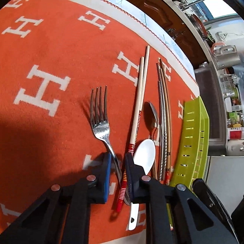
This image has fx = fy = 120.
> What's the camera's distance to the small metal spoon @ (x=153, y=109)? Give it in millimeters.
Its depth is about 163 mm.
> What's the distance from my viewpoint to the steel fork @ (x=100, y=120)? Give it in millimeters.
Maybe 122 mm.
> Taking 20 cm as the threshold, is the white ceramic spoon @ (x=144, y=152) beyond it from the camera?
no
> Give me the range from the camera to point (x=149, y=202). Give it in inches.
Around 2.2 in.
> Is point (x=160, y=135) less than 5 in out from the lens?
no
